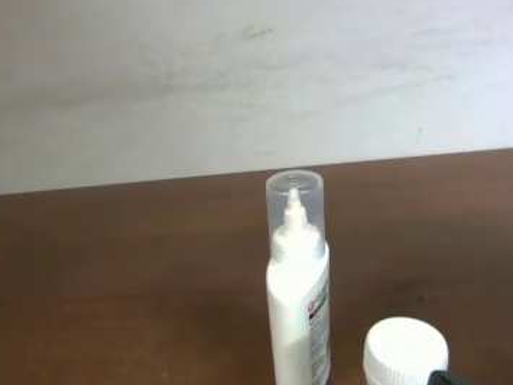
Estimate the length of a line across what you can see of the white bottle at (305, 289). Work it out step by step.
Real size ~ 3.4 cm
Endpoints: (266, 289), (328, 289)
Apparent size = 328 - 266 = 62 px
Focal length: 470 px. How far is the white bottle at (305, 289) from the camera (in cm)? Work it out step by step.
Distance = focal length * real size / apparent size = 470 * 3.4 / 62 = 25.8 cm
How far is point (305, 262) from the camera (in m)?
0.246
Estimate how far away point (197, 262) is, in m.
0.466
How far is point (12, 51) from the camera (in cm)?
61.0
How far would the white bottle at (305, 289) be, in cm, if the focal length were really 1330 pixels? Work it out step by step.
Distance = focal length * real size / apparent size = 1330 * 3.4 / 62 = 72.9 cm
